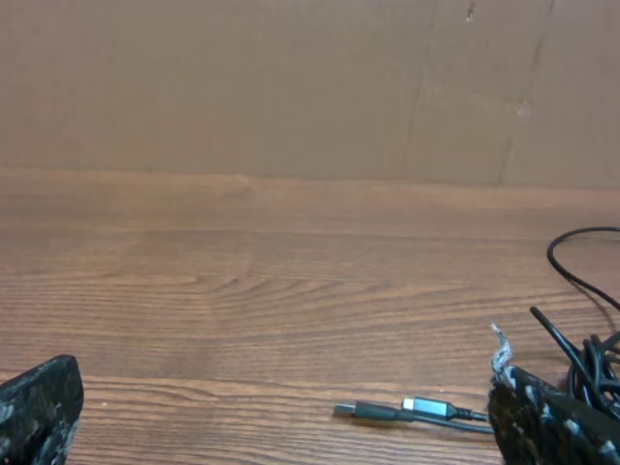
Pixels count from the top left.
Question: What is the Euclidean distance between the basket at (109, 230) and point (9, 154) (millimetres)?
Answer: Basket not visible

Question: Which is farther away in this picture, the brown cardboard wall at (264, 78) or point (428, 364)?
Answer: The brown cardboard wall at (264, 78)

